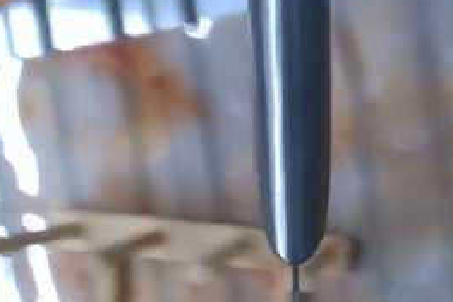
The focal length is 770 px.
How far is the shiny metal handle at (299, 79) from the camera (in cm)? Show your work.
Physical span ≈ 1.4 cm
Edge pixels: (258, 81), (330, 79)
Span in pixels = sqrt((330 - 258)^2 + (81 - 79)^2) = 72 px
Depth = focal length * physical span / span in pixels = 770 * 1.4 / 72 = 15.0 cm
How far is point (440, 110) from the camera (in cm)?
39.8
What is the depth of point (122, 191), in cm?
41.9
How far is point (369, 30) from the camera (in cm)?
39.9
